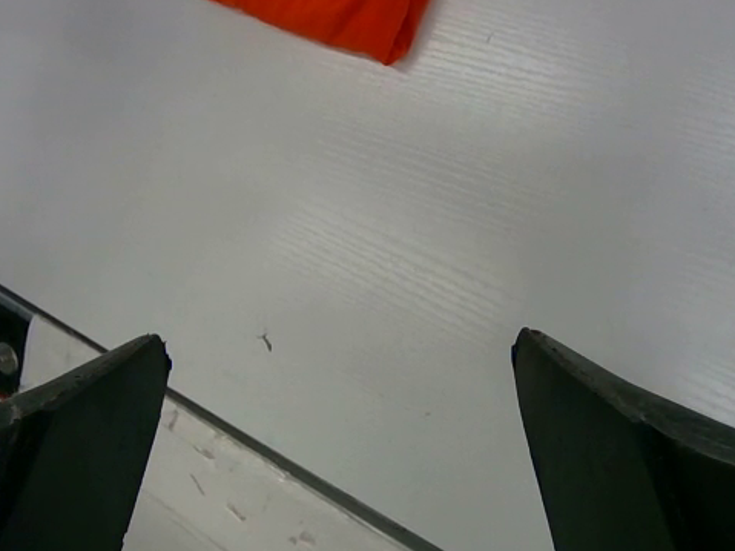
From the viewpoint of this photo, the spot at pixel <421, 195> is 33.5cm away.
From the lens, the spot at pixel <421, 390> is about 35.5cm away.
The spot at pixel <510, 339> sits 32.6cm from the camera.
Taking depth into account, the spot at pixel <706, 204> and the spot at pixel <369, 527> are 26.9cm apart.
